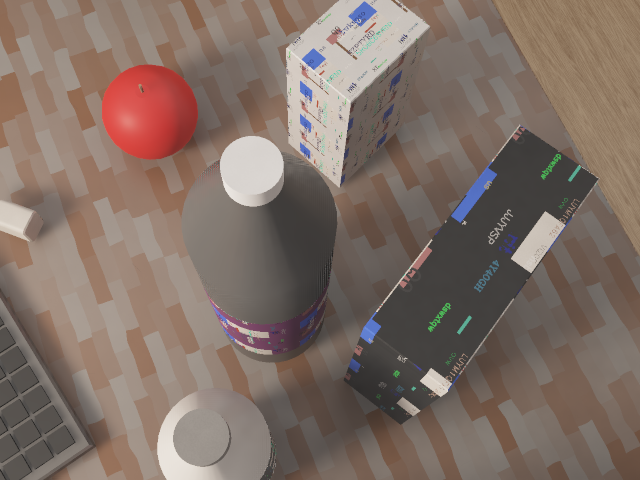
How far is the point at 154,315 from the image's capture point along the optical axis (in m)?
0.669

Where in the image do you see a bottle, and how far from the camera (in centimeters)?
(213,439), 42.6 centimeters

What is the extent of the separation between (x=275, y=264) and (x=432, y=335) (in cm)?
9.9

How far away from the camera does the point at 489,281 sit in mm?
459

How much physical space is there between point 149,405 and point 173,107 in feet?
0.798

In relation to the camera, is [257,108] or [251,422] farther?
[257,108]

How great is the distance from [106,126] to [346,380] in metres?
0.289

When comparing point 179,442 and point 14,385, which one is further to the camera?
point 14,385

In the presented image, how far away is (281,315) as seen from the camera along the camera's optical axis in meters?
0.494

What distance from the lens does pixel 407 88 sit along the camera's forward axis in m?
0.647

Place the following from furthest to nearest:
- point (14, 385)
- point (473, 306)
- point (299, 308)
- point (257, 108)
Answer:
point (257, 108)
point (14, 385)
point (299, 308)
point (473, 306)

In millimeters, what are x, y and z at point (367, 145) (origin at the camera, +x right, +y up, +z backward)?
(40, 80, -677)

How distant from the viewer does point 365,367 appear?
54.4cm

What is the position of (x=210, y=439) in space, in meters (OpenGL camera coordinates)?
(-0.058, -0.106, -0.426)

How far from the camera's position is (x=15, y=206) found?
0.666 m

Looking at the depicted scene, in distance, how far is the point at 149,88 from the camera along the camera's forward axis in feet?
2.136

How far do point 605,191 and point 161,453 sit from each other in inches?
55.90

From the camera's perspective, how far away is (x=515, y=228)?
1.539 ft
